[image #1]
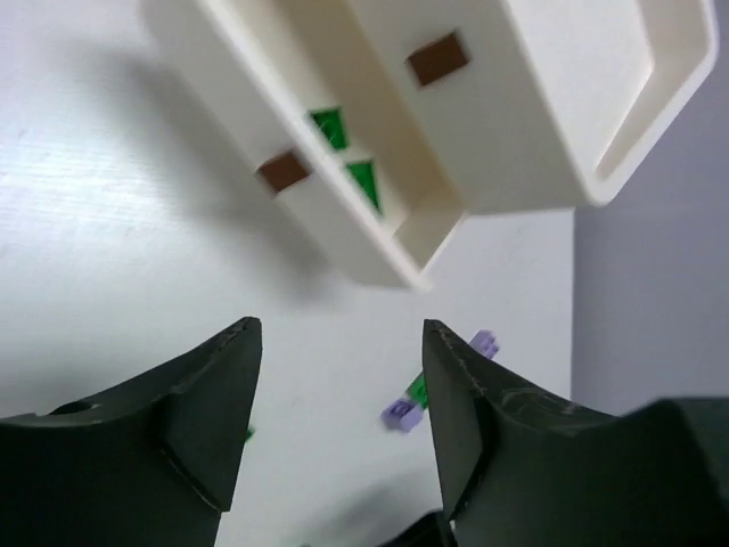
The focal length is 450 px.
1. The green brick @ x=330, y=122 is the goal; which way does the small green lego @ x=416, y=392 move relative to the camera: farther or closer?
Closer.
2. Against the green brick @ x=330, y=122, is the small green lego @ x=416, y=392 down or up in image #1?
Down.
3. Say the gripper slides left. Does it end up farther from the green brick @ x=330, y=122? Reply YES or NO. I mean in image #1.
NO.
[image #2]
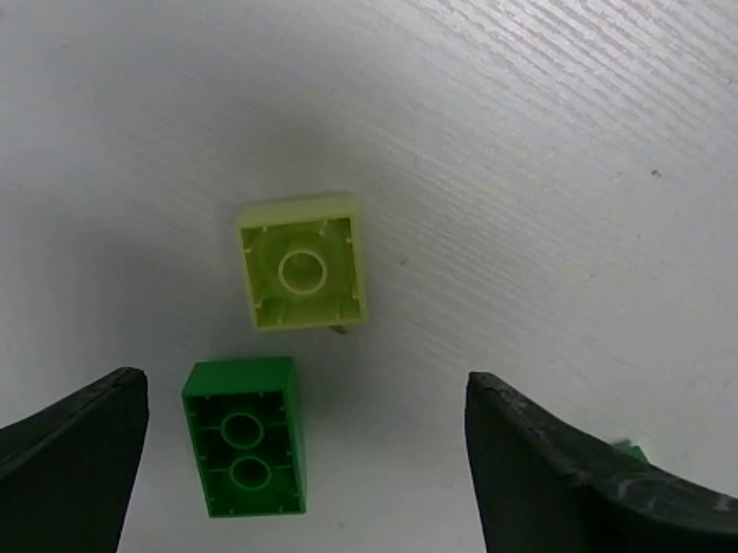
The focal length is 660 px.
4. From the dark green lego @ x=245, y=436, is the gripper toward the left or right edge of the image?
Right.
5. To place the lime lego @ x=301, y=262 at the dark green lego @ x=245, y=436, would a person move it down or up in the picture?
Down.
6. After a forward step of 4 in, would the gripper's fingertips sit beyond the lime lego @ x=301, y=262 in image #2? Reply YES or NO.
YES.
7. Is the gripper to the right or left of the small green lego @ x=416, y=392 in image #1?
Left.
